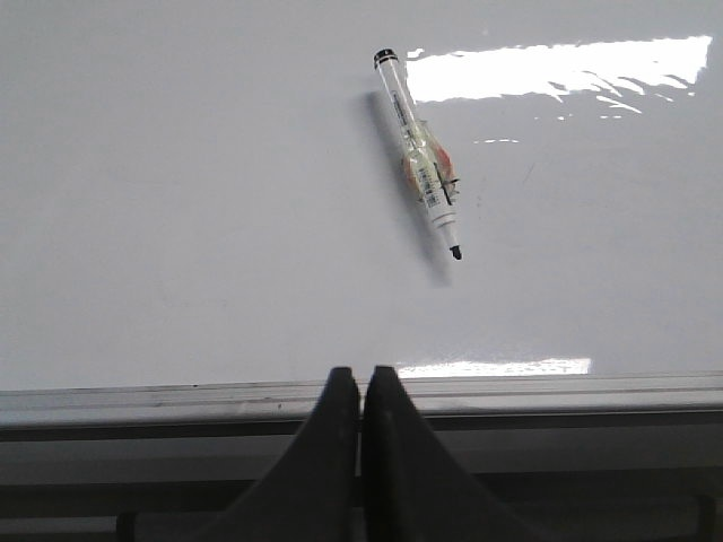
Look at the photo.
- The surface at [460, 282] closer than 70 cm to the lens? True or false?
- true
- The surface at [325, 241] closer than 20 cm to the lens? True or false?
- false
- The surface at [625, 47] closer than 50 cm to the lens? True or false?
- true
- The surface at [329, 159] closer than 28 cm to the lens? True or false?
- false
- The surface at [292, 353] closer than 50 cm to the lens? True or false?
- true
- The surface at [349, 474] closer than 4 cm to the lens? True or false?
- false
